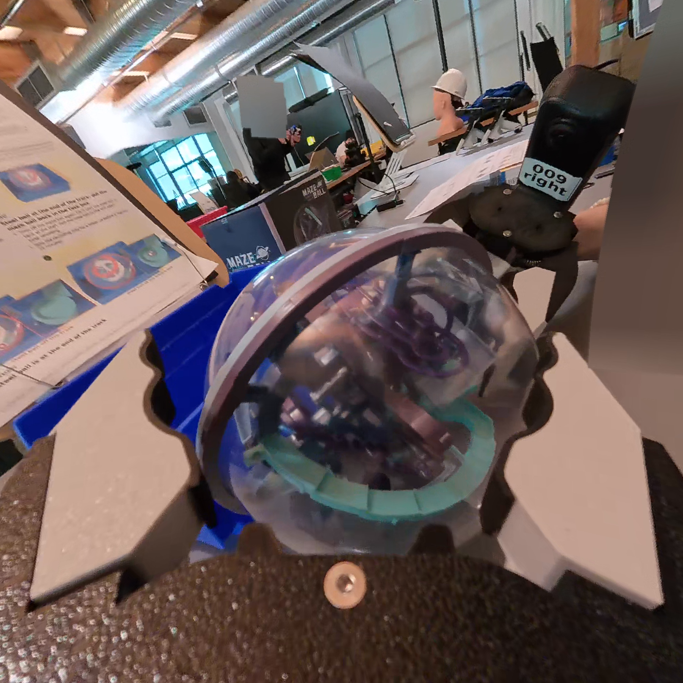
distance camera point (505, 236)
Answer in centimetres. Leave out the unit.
24.4
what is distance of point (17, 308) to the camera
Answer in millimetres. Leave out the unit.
326
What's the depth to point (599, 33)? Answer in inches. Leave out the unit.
110.2
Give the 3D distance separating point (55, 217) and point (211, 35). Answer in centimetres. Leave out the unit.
660.0
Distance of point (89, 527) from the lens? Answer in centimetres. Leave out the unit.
6.1
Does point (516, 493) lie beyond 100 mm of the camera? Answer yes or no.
No
